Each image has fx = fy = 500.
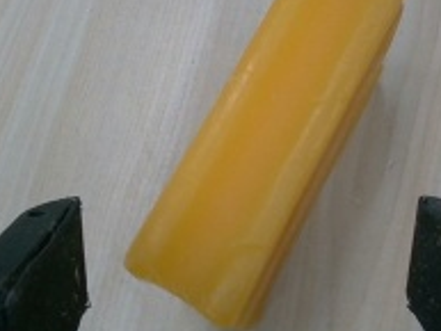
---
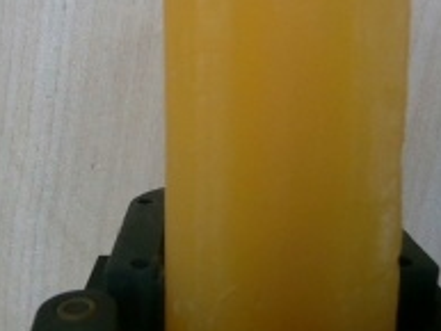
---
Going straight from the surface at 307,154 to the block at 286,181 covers 0.4 cm.
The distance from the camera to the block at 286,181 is 6.3 cm.
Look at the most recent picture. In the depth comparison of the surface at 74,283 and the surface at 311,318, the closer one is the surface at 311,318.
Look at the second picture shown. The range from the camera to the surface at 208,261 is 6.5 cm.
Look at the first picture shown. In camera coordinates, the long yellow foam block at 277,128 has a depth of 12.3 cm.
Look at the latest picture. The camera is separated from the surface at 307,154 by 6.3 cm.
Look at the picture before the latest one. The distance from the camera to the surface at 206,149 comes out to 12.2 cm.
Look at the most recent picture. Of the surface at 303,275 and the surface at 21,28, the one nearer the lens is the surface at 303,275.
